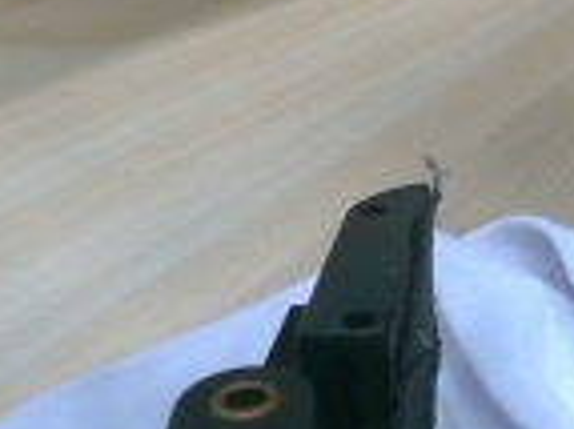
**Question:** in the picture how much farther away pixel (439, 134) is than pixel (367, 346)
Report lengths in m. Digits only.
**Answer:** 0.145

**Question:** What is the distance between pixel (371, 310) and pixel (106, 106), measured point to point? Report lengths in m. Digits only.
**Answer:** 0.135

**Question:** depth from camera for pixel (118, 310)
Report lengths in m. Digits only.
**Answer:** 0.174

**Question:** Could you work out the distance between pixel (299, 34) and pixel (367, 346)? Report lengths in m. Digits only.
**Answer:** 0.164

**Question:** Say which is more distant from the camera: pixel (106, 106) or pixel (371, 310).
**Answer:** pixel (106, 106)

